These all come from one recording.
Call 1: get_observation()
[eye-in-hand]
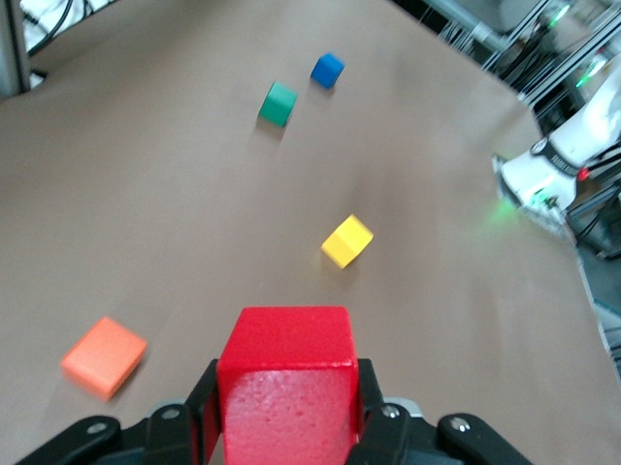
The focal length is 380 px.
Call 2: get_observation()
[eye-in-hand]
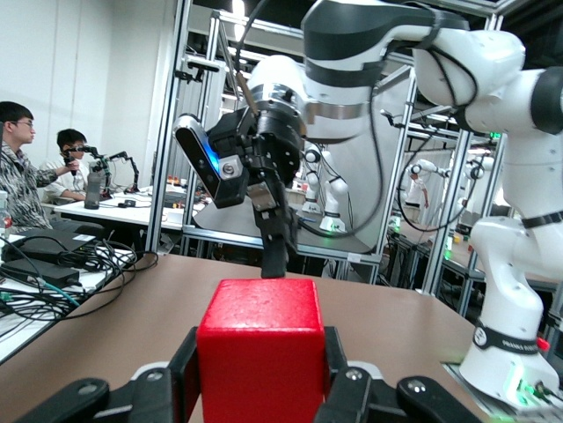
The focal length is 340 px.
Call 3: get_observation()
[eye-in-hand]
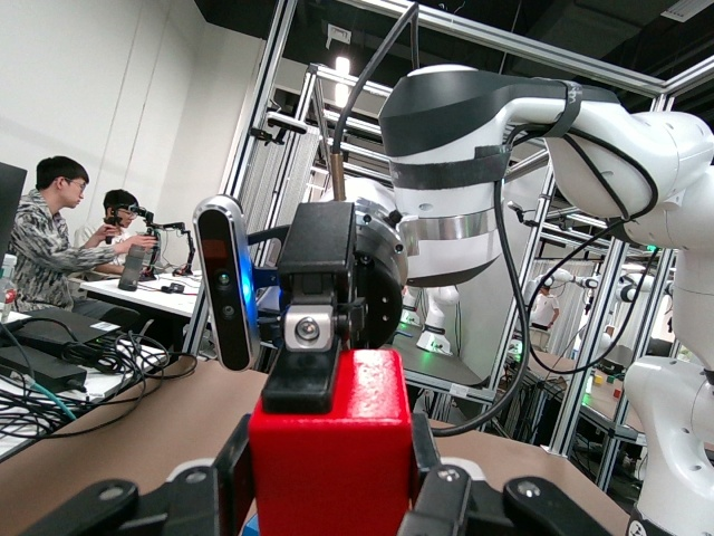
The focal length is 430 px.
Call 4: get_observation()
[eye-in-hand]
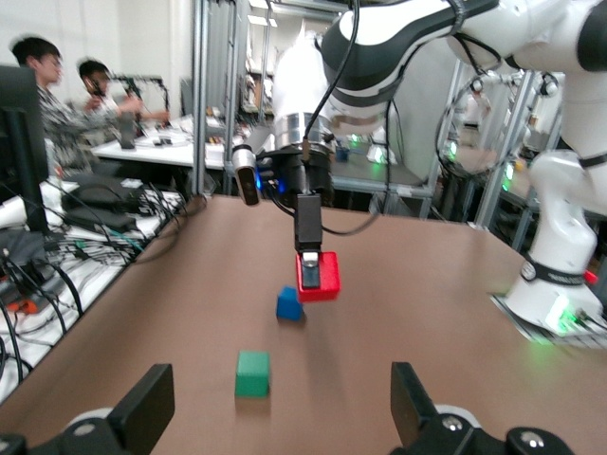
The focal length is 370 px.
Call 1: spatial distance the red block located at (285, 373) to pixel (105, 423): 2 in.
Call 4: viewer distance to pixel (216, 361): 25 in.
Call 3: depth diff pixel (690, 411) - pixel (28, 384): -5 in.
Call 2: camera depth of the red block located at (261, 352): 5 in.
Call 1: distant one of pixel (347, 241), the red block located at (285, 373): Pixel (347, 241).
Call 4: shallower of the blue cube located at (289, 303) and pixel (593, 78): Pixel (593, 78).
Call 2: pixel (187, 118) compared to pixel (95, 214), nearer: Pixel (187, 118).
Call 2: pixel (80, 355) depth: 26 in.
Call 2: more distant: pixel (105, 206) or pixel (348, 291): Pixel (105, 206).
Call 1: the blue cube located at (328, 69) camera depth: 32 in.
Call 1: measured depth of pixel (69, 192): 18 in.
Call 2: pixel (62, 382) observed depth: 23 in.
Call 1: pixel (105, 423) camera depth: 4 in.
